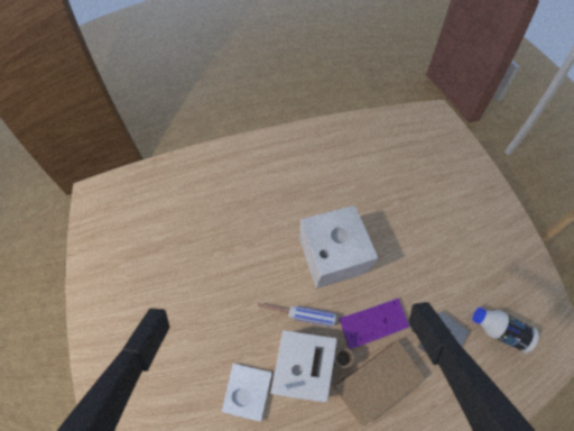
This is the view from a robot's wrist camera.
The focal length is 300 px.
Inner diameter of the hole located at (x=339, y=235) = 3 centimeters
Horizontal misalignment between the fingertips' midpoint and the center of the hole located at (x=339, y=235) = 21 centimeters
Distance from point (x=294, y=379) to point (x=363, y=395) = 12 centimeters
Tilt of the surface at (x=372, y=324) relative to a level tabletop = 0 deg
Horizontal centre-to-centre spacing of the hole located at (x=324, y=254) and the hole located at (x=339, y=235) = 4 centimeters
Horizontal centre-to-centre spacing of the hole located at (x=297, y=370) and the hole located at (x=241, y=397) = 10 centimeters
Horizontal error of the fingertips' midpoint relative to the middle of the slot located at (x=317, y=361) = 5 centimeters
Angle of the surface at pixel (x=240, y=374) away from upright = 90 deg
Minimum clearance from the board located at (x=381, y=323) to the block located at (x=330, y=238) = 6 centimeters
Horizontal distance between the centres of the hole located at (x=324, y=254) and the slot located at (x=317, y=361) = 17 centimeters
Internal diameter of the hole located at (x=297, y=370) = 2 centimeters
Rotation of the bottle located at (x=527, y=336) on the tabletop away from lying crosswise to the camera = 30 deg
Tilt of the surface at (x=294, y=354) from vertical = 90 deg
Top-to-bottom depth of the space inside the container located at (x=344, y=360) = 3 centimeters
